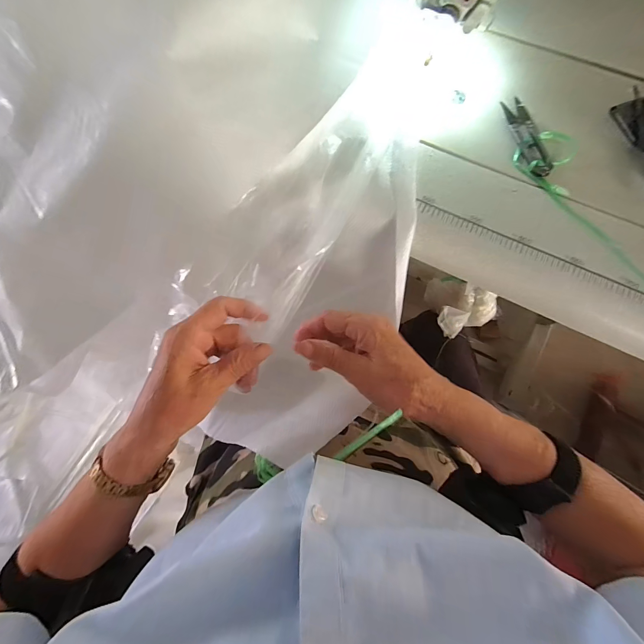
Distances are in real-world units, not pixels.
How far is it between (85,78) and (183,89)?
89 millimetres

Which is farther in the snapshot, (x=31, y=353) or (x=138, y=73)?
(x=31, y=353)

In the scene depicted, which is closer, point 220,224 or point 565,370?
point 220,224

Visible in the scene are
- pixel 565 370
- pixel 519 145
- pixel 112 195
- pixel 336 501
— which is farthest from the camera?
pixel 565 370

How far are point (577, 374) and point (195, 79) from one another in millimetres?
1019

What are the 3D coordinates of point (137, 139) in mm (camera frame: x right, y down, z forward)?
(-165, -163, 288)

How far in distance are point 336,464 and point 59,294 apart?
12.27 inches

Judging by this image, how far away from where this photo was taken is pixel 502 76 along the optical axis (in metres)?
0.354

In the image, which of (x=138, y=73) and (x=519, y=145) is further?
(x=519, y=145)

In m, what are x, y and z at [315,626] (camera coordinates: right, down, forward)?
(-0.003, 0.146, 0.155)

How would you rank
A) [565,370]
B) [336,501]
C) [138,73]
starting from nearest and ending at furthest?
[336,501], [138,73], [565,370]

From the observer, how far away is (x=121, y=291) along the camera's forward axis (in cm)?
32.0

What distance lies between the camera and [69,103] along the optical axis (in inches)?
11.49

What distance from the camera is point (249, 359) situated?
0.824ft

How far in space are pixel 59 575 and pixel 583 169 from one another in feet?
1.916

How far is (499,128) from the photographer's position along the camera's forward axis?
13.42 inches

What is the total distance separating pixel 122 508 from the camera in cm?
24.5

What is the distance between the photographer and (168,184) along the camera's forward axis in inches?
11.92

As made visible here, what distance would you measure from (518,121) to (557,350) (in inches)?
29.54

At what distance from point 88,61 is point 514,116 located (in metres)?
0.409

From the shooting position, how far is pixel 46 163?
0.307m

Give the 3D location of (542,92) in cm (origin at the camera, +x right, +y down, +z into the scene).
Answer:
(24.2, -25.2, 35.2)

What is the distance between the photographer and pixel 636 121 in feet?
1.069
